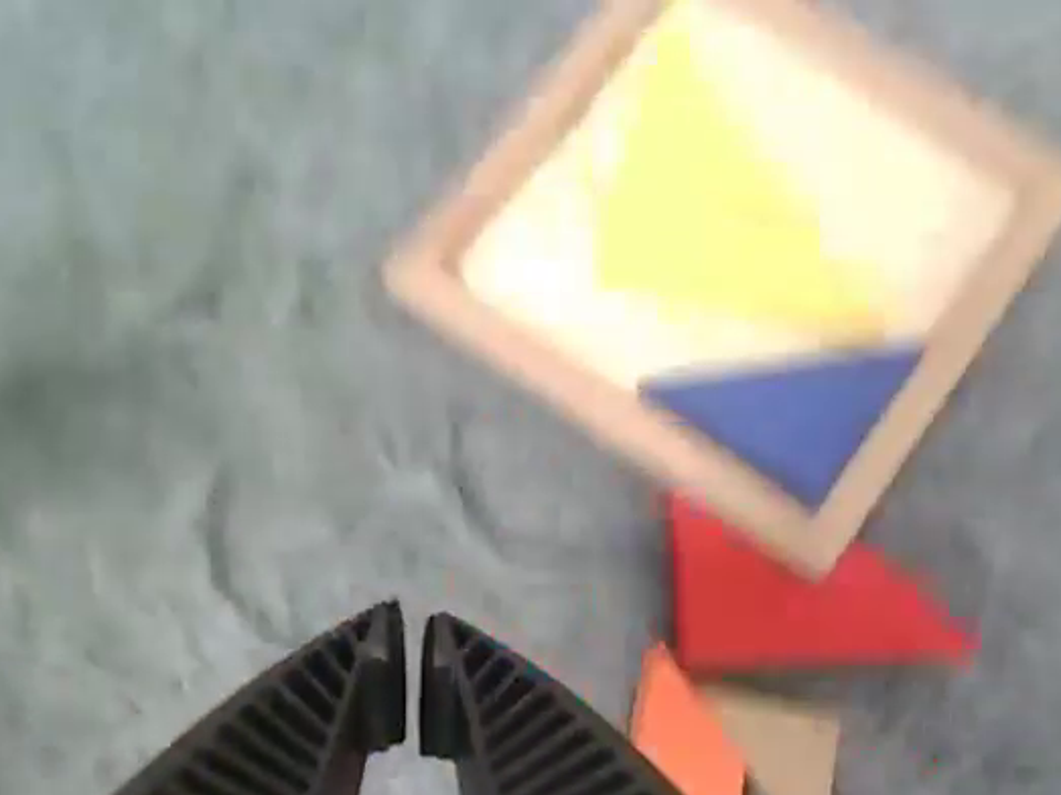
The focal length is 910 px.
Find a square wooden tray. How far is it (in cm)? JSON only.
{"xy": [483, 307], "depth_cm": 22.5}
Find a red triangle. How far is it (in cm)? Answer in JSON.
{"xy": [788, 601], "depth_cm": 21.0}
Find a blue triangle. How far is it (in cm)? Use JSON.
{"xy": [796, 418], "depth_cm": 22.3}
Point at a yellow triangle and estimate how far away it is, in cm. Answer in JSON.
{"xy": [727, 201], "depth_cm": 23.1}
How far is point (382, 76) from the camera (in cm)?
23.6
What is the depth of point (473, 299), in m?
0.226
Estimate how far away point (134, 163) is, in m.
0.233
